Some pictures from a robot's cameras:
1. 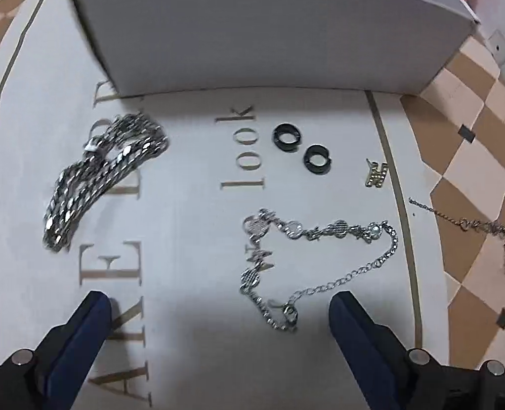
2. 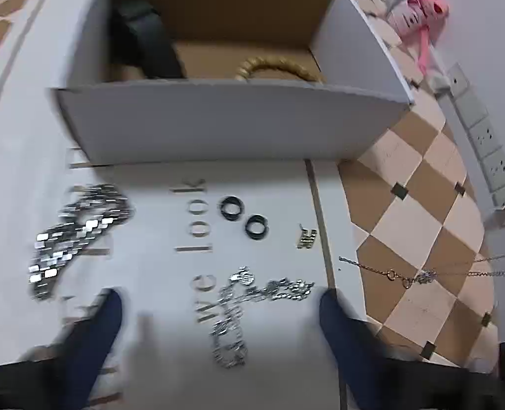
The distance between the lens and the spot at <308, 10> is 20.3 centimeters.
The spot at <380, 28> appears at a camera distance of 30.6 centimeters.
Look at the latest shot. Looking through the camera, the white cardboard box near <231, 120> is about 14.4 centimeters away.
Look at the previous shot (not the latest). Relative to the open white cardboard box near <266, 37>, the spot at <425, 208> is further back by 2.6 centimeters.
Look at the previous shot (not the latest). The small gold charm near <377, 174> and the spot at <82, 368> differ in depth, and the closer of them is the spot at <82, 368>.
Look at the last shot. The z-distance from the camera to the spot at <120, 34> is 16.8 centimeters.
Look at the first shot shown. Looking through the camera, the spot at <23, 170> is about 12.3 centimeters away.
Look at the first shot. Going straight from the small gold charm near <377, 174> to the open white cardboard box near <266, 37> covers 8.4 centimeters.
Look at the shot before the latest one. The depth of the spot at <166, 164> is 13.3 centimeters.
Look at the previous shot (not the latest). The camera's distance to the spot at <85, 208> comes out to 12.2 centimeters.
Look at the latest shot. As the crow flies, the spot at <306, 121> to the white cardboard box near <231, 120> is 4.1 centimeters.
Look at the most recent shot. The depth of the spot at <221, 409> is 13.3 centimeters.
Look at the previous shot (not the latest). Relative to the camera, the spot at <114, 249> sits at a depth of 11.8 centimeters.
